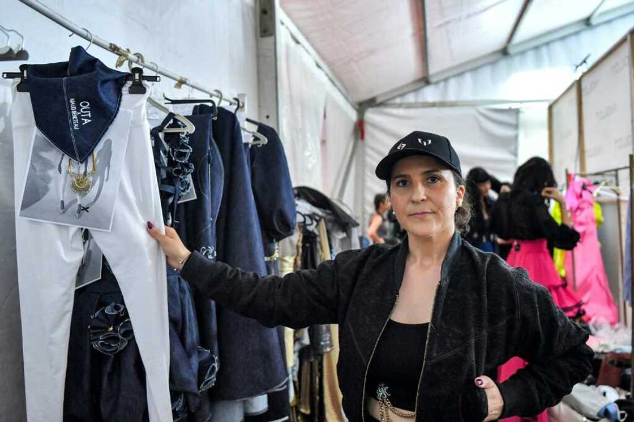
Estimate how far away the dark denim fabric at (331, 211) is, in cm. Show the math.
Endpoints: (297, 186), (354, 227)
Real size: about 37.2 cm
Size in pixels = sqrt((354 - 297)^2 + (227 - 186)^2) = 70 px
Focal length: about 450 px
Depth = focal length * real size / size in pixels = 450 * 37.2 / 70 = 239.1 cm
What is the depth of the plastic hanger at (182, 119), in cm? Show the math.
Endpoints: (148, 101), (195, 129)
Real size: about 14.2 cm
Size in pixels = sqrt((195 - 148)^2 + (129 - 101)^2) = 55 px
Depth = focal length * real size / size in pixels = 450 * 14.2 / 55 = 116.2 cm
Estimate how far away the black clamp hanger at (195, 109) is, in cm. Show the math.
Endpoints: (163, 98), (217, 110)
Real size: about 16.2 cm
Size in pixels = sqrt((217 - 163)^2 + (110 - 98)^2) = 55 px
Depth = focal length * real size / size in pixels = 450 * 16.2 / 55 = 132.5 cm
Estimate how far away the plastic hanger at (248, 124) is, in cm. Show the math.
Endpoints: (236, 96), (259, 147)
Real size: about 19.4 cm
Size in pixels = sqrt((259 - 236)^2 + (147 - 96)^2) = 56 px
Depth = focal length * real size / size in pixels = 450 * 19.4 / 56 = 155.9 cm
